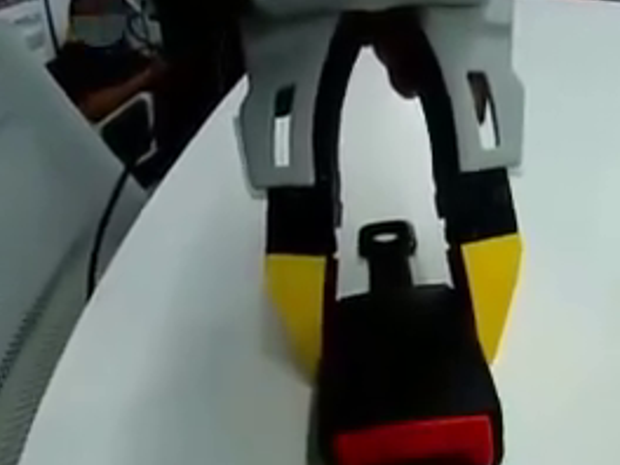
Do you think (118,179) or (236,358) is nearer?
(236,358)

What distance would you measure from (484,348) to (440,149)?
0.234ft

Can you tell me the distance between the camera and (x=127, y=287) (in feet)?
0.877

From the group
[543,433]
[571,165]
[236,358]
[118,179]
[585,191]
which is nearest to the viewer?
[543,433]

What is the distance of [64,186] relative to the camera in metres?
0.371

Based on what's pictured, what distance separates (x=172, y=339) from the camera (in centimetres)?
21.7

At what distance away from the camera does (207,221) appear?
311mm

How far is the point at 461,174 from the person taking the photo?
0.159 m

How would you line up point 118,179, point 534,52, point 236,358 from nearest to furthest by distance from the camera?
point 236,358, point 118,179, point 534,52

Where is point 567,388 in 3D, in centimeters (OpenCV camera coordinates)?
(8.7, 5.1, 14.7)

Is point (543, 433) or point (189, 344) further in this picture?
point (189, 344)

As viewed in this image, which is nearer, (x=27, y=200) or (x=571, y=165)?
(x=571, y=165)

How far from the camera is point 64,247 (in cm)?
36.4

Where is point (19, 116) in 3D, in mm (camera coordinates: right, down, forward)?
(-231, -103, 339)

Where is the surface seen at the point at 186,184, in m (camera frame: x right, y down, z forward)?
(-0.095, -0.040, 0.377)

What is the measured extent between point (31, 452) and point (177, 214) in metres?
0.187

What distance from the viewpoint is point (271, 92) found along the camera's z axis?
0.541 feet

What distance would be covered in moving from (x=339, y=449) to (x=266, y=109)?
0.110 metres

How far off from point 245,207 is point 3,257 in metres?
0.187

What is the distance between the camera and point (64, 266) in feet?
1.181

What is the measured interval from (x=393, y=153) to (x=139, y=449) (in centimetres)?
25.7

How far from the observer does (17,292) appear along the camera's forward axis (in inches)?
12.68

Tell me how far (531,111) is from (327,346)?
0.334m
